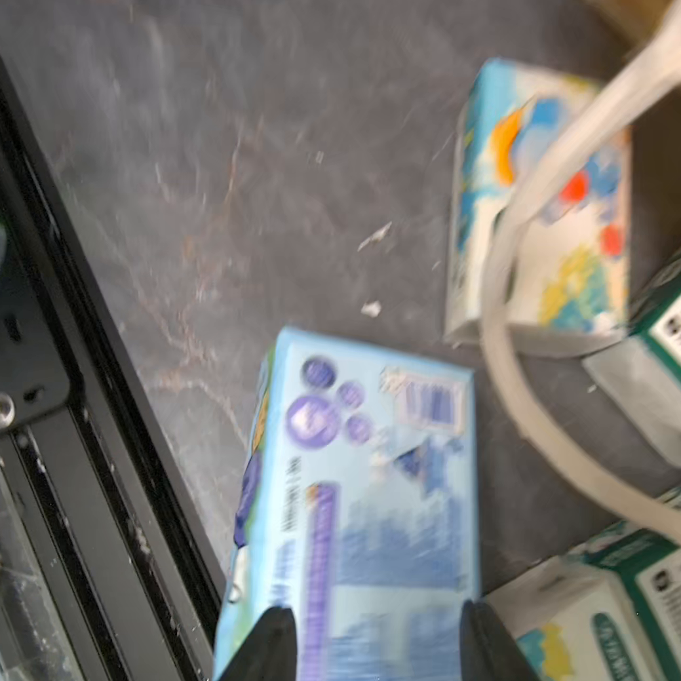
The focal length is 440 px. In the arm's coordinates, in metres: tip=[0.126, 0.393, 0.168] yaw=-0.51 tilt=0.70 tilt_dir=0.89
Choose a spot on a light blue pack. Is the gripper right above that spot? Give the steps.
Light blue pack: pixel (357, 512)
Going straight down, the gripper lands at: (349, 558)
Gap right in the picture ≈ 0.003 m
Gap up in the picture ≈ 0.017 m
Picture right, in the arm's axes = (cos(yaw), sin(yaw)) = (cos(-0.51), sin(-0.51)) = (0.873, -0.488)
Picture up, in the arm's axes = (-sin(yaw), cos(yaw)) = (0.488, 0.873)
Move = gap right * picture right + gap up * picture up = 0.003 * (0.873, -0.488) + 0.017 * (0.488, 0.873) = (0.011, 0.013) m
Target = tip + move = (0.126, 0.393) + (0.011, 0.013) = (0.137, 0.406) m
Length of the move = sqrt(0.011^2 + 0.013^2) = 0.017 m
Lined up (within 0.02 m)? 0.017 < 0.02, so yes
